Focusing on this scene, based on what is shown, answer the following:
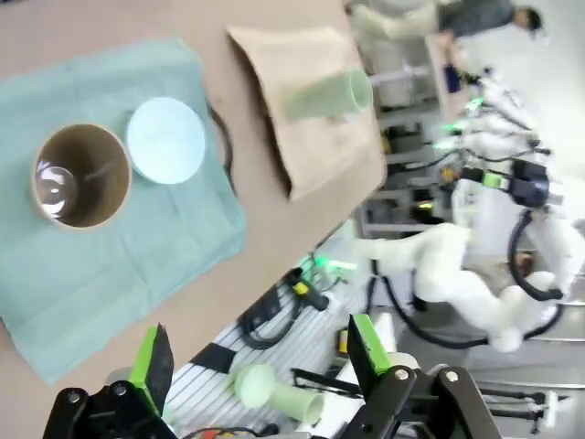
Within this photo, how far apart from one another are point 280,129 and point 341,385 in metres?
0.579

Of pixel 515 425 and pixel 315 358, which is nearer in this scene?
pixel 315 358

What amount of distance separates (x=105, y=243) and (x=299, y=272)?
1.867 feet

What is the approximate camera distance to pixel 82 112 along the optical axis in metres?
0.354

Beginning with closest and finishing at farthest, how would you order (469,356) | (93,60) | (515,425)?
(93,60) → (515,425) → (469,356)

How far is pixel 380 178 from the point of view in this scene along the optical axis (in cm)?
101.1

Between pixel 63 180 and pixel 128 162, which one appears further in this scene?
pixel 63 180

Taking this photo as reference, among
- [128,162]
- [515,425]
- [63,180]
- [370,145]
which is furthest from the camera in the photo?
[515,425]

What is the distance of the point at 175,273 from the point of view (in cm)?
45.5

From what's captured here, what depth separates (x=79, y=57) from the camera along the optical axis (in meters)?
0.340

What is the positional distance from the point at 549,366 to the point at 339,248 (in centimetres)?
282.9

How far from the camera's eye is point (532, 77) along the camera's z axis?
9.853 feet

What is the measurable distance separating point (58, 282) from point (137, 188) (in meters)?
0.164

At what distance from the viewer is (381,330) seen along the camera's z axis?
1240mm

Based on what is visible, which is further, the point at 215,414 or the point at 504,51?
the point at 504,51

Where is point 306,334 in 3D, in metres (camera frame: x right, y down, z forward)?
(0.064, 0.324, 0.967)

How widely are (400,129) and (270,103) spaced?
245.4 cm

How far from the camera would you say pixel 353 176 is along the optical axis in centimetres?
87.8

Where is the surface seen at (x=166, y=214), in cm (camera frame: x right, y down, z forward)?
(-17.0, -1.8, 45.5)

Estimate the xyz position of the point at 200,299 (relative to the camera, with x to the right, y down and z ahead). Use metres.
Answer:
(-0.136, 0.116, 0.511)

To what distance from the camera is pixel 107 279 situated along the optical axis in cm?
38.0

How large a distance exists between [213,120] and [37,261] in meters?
0.326

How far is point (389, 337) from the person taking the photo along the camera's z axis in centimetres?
130.4
